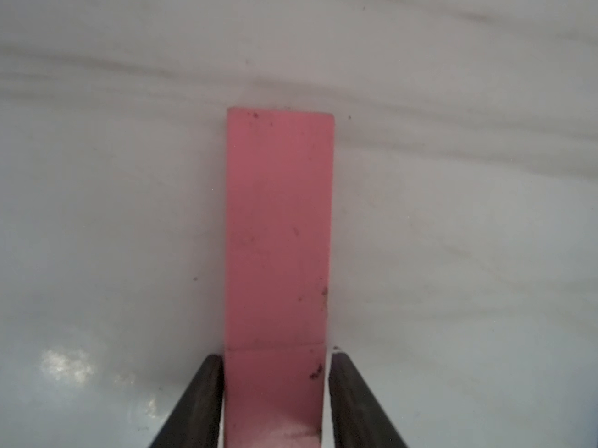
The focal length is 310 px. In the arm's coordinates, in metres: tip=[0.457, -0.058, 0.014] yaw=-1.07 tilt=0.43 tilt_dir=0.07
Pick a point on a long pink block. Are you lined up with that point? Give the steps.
Long pink block: at (278, 234)
Where the gripper would land: (278, 372)
Error right in the picture ≈ -0.002 m
Error up in the picture ≈ 0.043 m
Picture right, in the arm's axes = (cos(yaw), sin(yaw)) = (cos(-1.07), sin(-1.07)) = (0.480, -0.877)
Picture up, in the arm's axes = (-sin(yaw), cos(yaw)) = (0.877, 0.480)
Move = error right × picture right + error up × picture up = -0.002 × (0.480, -0.877) + 0.043 × (0.877, 0.480) = (0.037, 0.022) m
New position = tip + move = (0.457, -0.058) + (0.037, 0.022) = (0.494, -0.036) m
Distance to move = √(0.037² + 0.022²) = 0.043 m
Lined up (within 0.02 m)? 0.043 ≥ 0.02, so no
